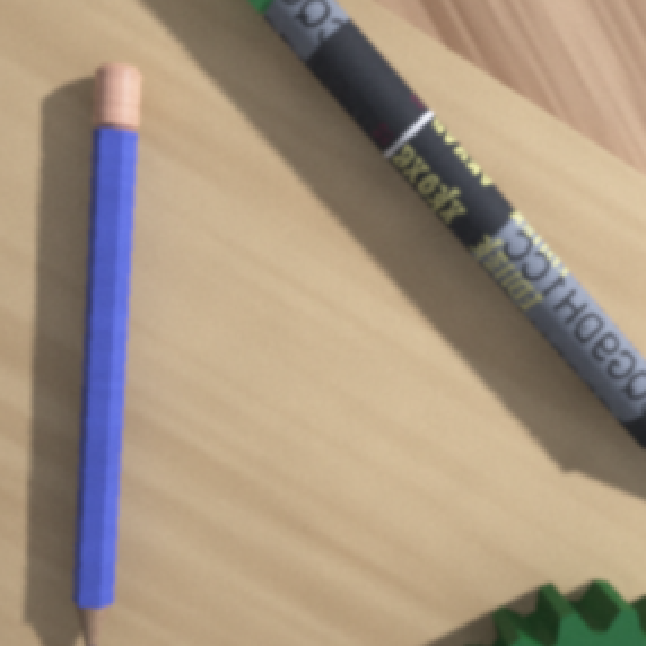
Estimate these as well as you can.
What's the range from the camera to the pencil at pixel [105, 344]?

16.0 cm

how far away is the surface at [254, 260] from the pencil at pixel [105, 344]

2.8 cm

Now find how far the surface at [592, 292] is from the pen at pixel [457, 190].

3.1 cm

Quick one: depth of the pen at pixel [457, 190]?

15.7 cm

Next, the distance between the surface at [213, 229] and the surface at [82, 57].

3.4 cm

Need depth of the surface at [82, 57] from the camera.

16.3 cm

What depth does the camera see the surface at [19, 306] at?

16.6 cm

